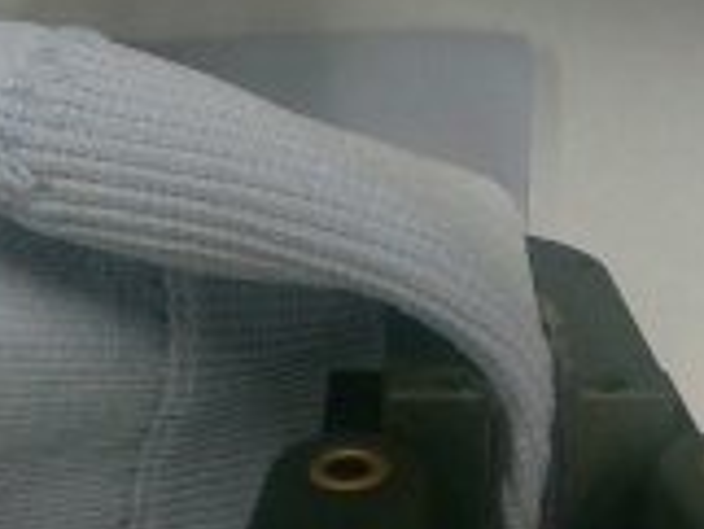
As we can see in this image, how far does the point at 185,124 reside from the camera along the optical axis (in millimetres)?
90

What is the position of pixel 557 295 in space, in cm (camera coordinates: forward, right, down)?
(9.7, 2.1, 0.3)

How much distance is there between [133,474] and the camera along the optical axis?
146 mm

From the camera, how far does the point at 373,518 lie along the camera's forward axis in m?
0.068

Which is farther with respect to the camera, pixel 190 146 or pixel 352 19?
pixel 352 19

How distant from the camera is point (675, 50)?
0.593 ft

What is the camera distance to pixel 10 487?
0.459 feet

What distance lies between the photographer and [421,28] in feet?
0.614

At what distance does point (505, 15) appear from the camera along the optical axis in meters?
0.186

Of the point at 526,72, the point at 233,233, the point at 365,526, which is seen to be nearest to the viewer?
the point at 365,526

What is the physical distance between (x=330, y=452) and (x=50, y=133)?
0.133 feet

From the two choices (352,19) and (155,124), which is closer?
(155,124)

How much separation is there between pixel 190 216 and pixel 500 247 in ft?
0.100

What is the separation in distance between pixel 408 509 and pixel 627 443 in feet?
0.074

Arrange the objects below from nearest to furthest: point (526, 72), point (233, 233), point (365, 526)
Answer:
point (365, 526) < point (233, 233) < point (526, 72)

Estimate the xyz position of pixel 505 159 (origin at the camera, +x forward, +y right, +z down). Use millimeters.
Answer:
(173, 28, -19)

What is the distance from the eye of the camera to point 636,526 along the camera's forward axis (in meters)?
0.079

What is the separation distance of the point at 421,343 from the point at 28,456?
0.076 meters

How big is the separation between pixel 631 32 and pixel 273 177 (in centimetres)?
11.8

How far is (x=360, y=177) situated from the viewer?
0.090 metres

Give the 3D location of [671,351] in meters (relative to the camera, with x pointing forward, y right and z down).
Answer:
(0.165, 0.057, 0.015)

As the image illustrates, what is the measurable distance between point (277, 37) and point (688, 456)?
13.4cm
